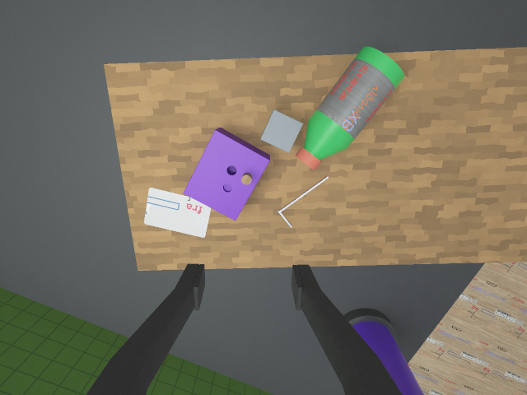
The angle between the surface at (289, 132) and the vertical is 90 degrees.
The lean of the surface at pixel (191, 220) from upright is 90 degrees.
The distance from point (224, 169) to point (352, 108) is 16 centimeters.
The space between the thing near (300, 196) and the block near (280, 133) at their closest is 6 centimeters.
